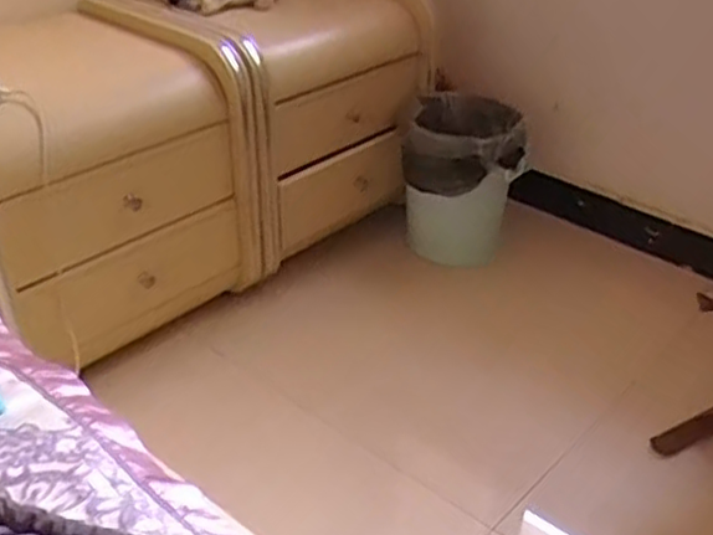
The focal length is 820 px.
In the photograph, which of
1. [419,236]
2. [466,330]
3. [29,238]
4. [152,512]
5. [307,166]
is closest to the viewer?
[152,512]

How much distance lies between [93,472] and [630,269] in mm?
1277

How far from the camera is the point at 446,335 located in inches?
75.07

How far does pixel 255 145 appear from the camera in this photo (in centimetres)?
137.1

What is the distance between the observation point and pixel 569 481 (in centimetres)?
125.4

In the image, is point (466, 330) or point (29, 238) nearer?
point (29, 238)

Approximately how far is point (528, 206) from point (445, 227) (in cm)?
24.1

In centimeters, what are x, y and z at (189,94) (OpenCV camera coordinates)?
(-25.1, -25.9, 127.5)

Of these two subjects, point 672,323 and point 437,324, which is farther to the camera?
point 437,324

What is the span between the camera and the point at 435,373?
6.528 ft

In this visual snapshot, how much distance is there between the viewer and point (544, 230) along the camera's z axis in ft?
5.716

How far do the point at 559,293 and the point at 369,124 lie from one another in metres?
0.563

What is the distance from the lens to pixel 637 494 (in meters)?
1.221

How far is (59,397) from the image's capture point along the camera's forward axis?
0.747 m

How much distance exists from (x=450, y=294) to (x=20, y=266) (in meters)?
0.969

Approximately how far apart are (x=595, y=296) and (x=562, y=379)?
263mm

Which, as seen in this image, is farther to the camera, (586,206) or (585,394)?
(585,394)

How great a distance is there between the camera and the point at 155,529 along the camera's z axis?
0.610m

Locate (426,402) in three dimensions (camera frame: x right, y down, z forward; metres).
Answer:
(0.177, 0.341, 2.050)

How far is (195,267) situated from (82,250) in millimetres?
221

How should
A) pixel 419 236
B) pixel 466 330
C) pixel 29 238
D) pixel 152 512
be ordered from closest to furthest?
pixel 152 512, pixel 29 238, pixel 419 236, pixel 466 330

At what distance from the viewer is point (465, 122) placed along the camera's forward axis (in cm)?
154.5

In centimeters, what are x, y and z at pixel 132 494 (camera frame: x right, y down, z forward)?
(-17.7, 17.9, 64.4)
